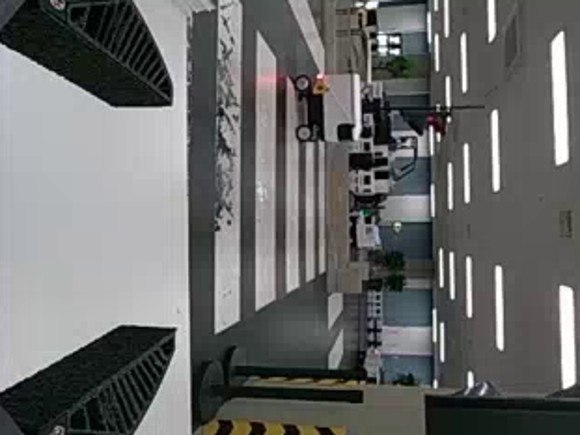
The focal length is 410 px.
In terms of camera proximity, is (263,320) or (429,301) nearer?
(263,320)

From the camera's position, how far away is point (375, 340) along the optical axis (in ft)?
43.299

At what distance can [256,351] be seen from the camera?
127.06 inches

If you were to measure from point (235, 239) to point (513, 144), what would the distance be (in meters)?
4.212

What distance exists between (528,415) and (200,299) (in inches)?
65.45

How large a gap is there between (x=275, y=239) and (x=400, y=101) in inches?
418.91

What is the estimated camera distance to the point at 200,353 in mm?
2311

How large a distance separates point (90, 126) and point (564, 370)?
14.634 ft

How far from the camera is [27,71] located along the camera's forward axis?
0.363 meters

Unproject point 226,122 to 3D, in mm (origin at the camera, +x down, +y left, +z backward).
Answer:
(-621, 407, -2683)

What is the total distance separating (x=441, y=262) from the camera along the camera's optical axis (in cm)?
1174.0

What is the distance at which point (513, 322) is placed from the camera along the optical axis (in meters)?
5.175

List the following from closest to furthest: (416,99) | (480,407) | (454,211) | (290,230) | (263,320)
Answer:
(480,407)
(263,320)
(290,230)
(454,211)
(416,99)

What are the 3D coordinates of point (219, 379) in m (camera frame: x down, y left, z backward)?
(0.959, 0.412, -2.435)

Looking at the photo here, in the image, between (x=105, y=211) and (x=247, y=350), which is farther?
(x=247, y=350)

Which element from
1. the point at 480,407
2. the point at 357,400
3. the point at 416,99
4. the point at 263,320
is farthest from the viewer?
the point at 416,99

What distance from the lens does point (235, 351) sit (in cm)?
272.7

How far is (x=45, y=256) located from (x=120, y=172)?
0.134 meters

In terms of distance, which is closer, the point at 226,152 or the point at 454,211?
the point at 226,152

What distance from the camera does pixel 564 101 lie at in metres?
3.584

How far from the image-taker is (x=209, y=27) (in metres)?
2.448

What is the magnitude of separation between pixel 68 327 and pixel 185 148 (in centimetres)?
30.8

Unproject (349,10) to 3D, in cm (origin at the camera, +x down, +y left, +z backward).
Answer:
(-369.2, -107.0, -709.5)
